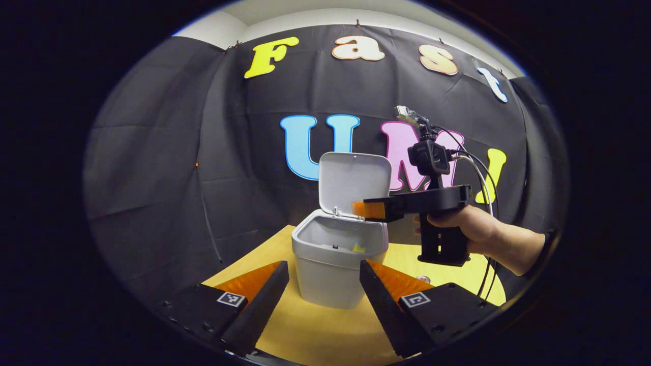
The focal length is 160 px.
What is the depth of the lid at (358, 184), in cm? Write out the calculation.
Real span ≈ 19.6 cm
Edges: (318, 183), (389, 186)
Span in pixels = sqrt((389 - 318)^2 + (186 - 183)^2) = 71 px
Distance = focal length * real span / span in pixels = 160 * 19.6 / 71 = 44.2 cm
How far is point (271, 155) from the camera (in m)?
0.717
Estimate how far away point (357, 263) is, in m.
0.274
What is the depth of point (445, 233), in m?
0.155
